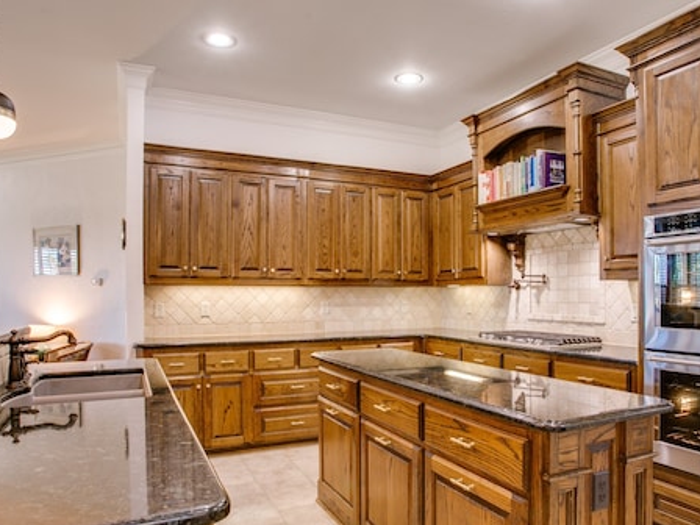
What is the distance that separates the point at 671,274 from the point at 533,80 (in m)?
2.34

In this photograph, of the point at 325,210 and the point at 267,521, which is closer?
the point at 267,521

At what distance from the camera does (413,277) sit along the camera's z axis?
5309mm

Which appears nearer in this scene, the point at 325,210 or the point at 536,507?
the point at 536,507

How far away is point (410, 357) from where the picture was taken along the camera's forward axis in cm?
288

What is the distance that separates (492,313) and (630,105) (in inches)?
90.9

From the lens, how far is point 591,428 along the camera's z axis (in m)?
1.59

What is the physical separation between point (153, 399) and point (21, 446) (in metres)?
0.52

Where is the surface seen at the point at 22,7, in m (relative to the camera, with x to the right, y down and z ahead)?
(-1.88, -1.47, 3.36)

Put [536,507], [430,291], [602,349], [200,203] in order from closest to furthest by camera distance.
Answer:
[536,507]
[602,349]
[200,203]
[430,291]

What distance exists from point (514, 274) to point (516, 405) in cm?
315

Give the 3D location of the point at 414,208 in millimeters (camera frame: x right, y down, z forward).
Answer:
(651, -529, 5370)

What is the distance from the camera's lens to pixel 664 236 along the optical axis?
8.73 feet

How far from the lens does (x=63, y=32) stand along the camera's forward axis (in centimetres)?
368

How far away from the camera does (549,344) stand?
11.7 feet

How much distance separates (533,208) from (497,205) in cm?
40

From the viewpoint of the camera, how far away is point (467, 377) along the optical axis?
2.24 metres

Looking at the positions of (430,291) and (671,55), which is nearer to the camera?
(671,55)

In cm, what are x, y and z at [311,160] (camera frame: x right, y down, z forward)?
(-35, -96, 523)

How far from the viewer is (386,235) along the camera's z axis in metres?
5.23

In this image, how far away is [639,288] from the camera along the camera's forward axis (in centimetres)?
281

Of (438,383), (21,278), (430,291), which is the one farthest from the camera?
(21,278)

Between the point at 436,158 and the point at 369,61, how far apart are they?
2.00m
